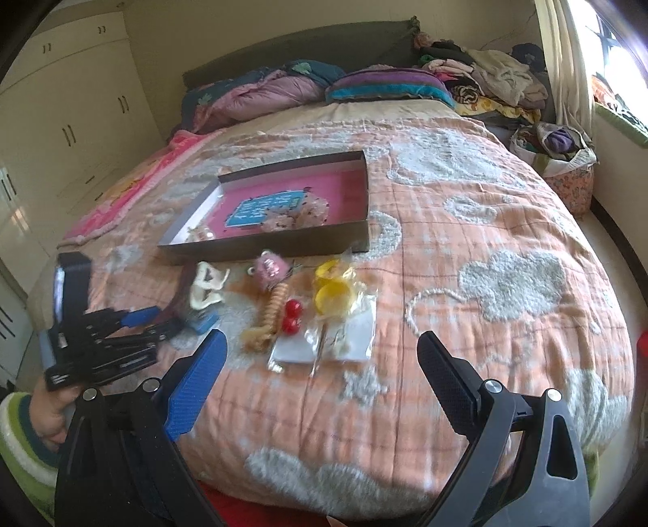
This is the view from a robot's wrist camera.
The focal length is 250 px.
Depth of the spot at [269, 184] from the viewer, in centimetres?

around 44.8 centimeters

Depth of the spot at [246, 450] from the viewer, in centimetres?

around 15.9 centimeters

Depth of the spot at [374, 383] from the viewer, in centimetres?

around 17.5 centimeters

Depth of the spot at [387, 56] from the viewer, in centimetres?

around 135.9 centimeters

Depth of the spot at [498, 362] from the viewer, in centimetres?

around 15.9 centimeters

Depth of the spot at [196, 343] from the viewer, in centimetres?

around 23.2 centimeters

